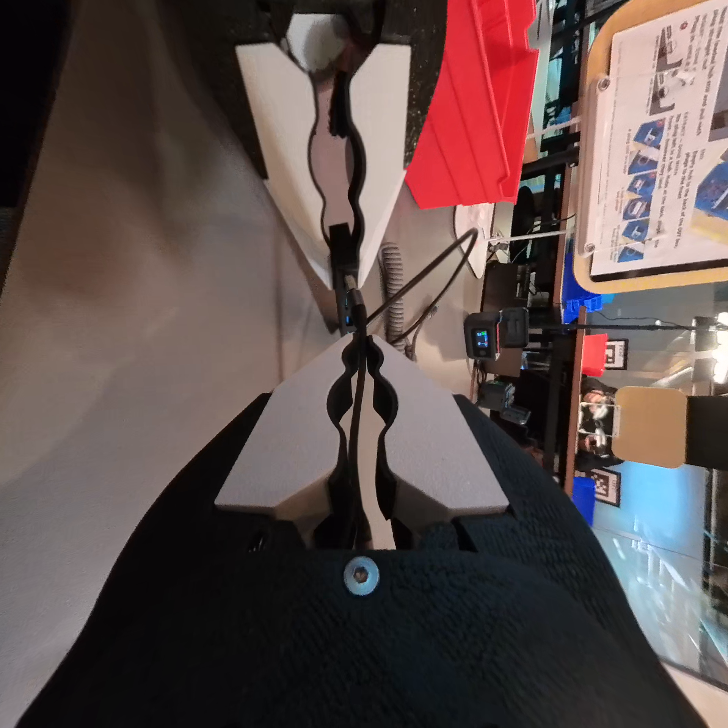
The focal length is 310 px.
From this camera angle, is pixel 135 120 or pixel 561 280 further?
pixel 561 280

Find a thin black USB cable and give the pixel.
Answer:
(354, 413)

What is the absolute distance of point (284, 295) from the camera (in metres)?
0.209

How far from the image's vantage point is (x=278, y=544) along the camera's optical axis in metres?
0.058

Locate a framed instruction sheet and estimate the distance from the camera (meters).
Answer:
(650,157), 0.397 meters

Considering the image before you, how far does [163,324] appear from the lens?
15.0cm

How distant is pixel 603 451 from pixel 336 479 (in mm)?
2351

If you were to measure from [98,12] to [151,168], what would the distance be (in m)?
0.055

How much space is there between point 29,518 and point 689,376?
4.385 meters

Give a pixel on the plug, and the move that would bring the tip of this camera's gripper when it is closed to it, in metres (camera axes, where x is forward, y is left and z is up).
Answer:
(356, 301), offset (-0.002, 0.004, 0.018)

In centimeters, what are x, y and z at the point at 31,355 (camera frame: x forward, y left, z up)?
(11.5, 12.5, 0.3)

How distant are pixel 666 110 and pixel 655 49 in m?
0.066

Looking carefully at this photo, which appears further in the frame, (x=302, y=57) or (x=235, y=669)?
(x=302, y=57)

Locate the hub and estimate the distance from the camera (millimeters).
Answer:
[341, 252], 156 millimeters

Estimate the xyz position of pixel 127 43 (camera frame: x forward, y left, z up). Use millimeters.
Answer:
(131, 102, 138)

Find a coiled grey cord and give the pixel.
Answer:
[394,283]

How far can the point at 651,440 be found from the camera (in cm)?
134.1

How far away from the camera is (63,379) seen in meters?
0.122

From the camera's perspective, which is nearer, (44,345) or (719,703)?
(44,345)

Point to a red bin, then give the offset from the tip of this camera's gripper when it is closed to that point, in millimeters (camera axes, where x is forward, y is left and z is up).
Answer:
[473, 118], offset (85, -85, 179)

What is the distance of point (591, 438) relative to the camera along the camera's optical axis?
181.3 centimetres

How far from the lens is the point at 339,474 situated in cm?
7.2

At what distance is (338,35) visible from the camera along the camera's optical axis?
124 millimetres
